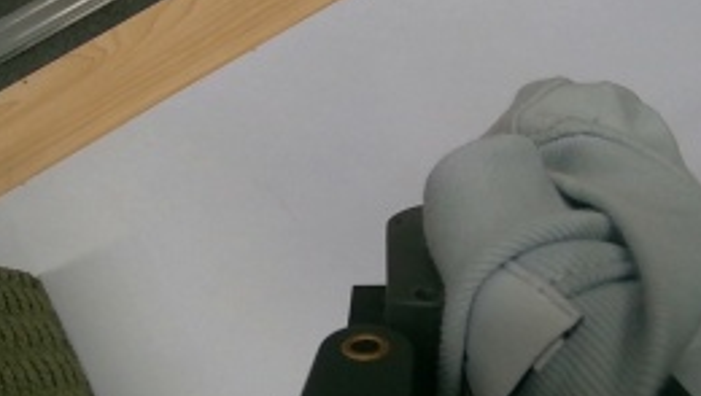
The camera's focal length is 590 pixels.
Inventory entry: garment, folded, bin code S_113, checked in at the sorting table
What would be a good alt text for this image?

Crumpled grey ribbed fabric by a black gripper above a white surface.

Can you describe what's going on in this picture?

A bunched-up, pale grey piece of fabric with ribbed parts sits at the right, up against the black parts of what is probably the gripper. Behind it is a plain white surface with a strip of light wood across the top left corner. Something olive green and textured pokes in at the lower left.

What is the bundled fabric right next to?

The black gripper parts

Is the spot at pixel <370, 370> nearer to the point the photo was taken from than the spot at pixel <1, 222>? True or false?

true

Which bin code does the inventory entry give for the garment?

The bin code given is S_113.

